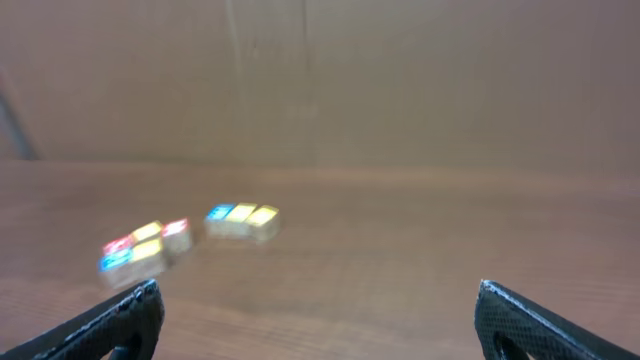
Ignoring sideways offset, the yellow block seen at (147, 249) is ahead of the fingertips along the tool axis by 9.7 inches.
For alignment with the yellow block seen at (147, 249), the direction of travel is left.
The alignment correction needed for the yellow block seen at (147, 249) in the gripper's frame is 8.2 inches to the left and 6.7 inches down.
